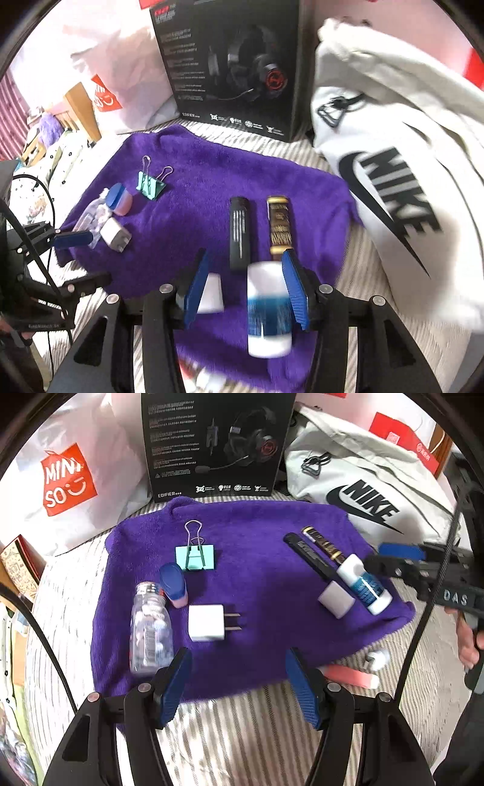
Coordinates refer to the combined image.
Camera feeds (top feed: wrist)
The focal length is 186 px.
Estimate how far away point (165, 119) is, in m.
0.306
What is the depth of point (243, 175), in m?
0.218
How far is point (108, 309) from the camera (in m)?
0.054
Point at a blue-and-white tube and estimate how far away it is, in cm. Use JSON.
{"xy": [269, 311], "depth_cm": 12.2}
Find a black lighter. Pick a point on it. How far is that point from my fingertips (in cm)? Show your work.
Where the fingertips would meet: pixel (247, 257), depth ~ 12.9 cm
Black lighter: pixel (240, 231), depth ~ 18.1 cm
Ahead = object depth - fingertip depth = 18.1 - 12.9 = 5.2 cm
Right of the fingertips ~ -0.7 cm
Down from the fingertips ~ -1.1 cm
Straight-line distance = sqrt(ahead**2 + right**2 + down**2) = sqrt(5.2**2 + (-0.7)**2 + (-1.1)**2) = 5.4 cm
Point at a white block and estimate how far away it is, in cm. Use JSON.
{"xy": [211, 293], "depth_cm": 14.0}
